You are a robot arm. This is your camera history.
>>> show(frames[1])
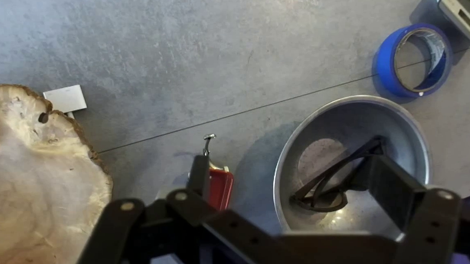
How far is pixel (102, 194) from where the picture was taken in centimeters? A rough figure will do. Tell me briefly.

31 cm or so.

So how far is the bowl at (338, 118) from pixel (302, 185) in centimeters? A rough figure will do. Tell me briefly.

I'd say 10 cm.

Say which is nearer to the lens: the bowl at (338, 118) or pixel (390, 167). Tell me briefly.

The closer one is pixel (390, 167).

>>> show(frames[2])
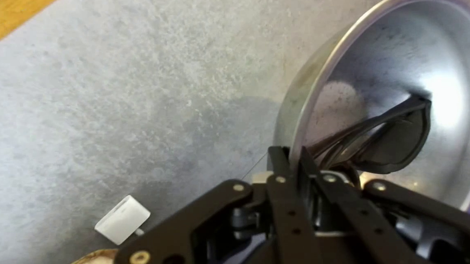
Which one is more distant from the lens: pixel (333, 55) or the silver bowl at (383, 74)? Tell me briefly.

The silver bowl at (383, 74) is further away.

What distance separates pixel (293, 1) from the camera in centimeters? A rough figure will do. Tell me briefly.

Depth: 30 cm.

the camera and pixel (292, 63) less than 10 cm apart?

No

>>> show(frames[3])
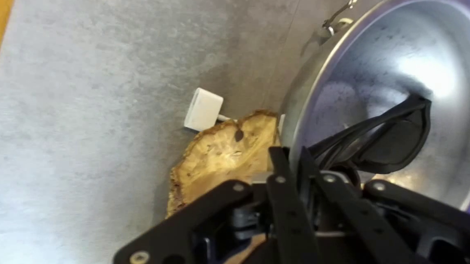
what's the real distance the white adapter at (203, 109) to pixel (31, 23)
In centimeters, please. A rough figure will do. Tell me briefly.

~14 cm

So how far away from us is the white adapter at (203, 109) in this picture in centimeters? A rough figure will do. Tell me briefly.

It's about 28 cm away.

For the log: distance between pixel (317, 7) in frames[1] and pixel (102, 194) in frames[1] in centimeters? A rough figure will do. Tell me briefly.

Just about 34 cm.

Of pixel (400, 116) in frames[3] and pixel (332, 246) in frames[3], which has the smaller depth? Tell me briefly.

It looks like pixel (332, 246) in frames[3] is nearer.

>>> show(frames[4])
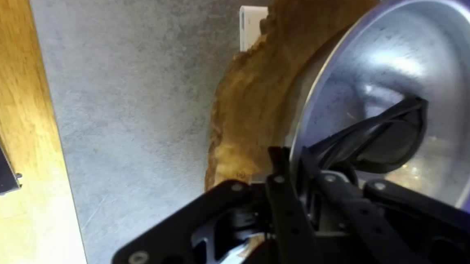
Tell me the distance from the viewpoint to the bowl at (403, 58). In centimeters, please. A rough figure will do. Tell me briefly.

It's 21 cm away.

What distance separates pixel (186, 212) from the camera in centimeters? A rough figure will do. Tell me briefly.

Maybe 10 cm.

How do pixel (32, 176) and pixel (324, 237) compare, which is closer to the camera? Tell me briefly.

Closer: pixel (324, 237)

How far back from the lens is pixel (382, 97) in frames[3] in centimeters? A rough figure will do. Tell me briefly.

I'd estimate 23 cm.

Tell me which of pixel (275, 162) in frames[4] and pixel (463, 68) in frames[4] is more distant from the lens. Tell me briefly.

It would be pixel (463, 68) in frames[4].

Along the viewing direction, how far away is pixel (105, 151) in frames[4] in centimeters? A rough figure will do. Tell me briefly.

It's 22 cm away.

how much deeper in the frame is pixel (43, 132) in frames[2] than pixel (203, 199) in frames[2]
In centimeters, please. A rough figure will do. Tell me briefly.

My estimate is 11 cm.

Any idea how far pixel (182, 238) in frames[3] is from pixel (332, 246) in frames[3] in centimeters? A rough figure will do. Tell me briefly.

About 5 cm apart.

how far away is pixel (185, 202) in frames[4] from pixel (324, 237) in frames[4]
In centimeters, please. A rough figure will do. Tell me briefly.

Roughly 18 cm.

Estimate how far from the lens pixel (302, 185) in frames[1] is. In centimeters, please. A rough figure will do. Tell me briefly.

Looks like 40 cm.

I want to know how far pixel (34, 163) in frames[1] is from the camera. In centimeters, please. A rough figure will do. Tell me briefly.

32 cm, roughly.

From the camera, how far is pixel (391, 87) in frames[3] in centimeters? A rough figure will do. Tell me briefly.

Depth: 22 cm.

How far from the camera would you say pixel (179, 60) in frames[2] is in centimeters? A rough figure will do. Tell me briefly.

The camera is 26 cm from pixel (179, 60) in frames[2].

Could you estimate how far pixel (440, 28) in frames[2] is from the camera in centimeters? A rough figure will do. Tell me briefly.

Close to 19 cm.

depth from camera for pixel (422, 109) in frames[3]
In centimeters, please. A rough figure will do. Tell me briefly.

Depth: 22 cm.

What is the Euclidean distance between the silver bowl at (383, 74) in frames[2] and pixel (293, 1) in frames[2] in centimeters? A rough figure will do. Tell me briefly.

About 13 cm.

